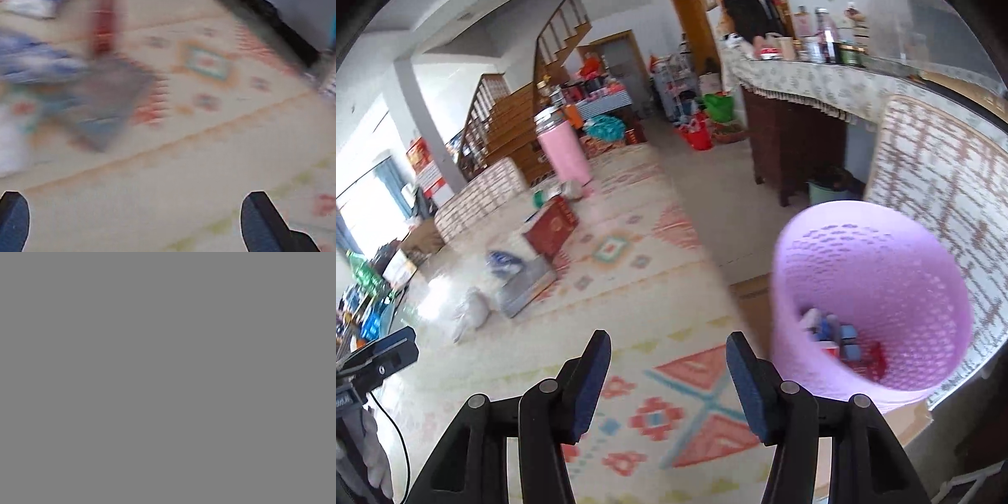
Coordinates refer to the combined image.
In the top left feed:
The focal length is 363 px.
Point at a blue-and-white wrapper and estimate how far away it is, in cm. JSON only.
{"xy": [26, 61], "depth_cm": 25.6}
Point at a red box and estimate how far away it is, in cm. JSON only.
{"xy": [103, 16], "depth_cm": 29.3}
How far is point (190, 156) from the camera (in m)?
0.271
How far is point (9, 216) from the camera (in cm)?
9.7
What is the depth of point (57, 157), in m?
0.250
